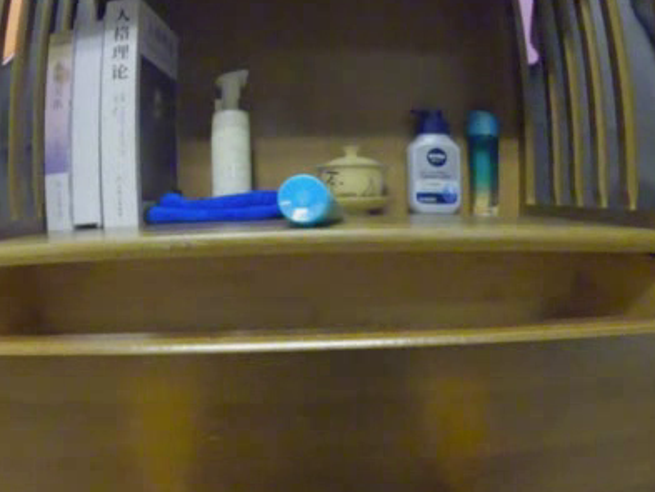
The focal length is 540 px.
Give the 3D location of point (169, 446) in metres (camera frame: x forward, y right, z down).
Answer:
(0.123, -0.041, 0.057)

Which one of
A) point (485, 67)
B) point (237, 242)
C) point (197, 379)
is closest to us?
point (197, 379)

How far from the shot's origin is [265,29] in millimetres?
626

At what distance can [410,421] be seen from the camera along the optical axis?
126 mm

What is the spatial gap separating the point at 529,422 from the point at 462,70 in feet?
1.983

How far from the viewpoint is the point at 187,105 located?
0.630 meters

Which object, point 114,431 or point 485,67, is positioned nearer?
point 114,431

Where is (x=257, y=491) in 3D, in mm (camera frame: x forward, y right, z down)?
(126, -18, 73)

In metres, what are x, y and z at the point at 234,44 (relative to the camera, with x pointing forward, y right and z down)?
(0.626, -0.114, -0.296)

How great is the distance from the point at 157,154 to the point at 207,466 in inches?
19.39

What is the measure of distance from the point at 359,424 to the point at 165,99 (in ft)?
1.814

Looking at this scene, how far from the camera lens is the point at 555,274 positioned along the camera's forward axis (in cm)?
39.8

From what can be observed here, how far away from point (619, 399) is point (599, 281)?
0.923 ft

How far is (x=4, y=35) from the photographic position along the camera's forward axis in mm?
399

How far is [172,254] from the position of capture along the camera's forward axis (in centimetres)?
28.9

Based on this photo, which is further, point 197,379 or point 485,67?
point 485,67

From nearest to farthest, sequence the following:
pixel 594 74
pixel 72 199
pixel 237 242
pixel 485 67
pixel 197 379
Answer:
pixel 197 379, pixel 237 242, pixel 594 74, pixel 72 199, pixel 485 67

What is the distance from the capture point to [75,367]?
0.120 meters

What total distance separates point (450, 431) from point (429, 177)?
0.510 m

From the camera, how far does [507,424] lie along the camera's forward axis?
0.128 meters

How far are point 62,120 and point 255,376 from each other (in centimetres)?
46.1

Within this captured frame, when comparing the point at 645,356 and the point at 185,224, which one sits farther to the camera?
the point at 185,224

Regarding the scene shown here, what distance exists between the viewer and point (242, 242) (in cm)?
29.1
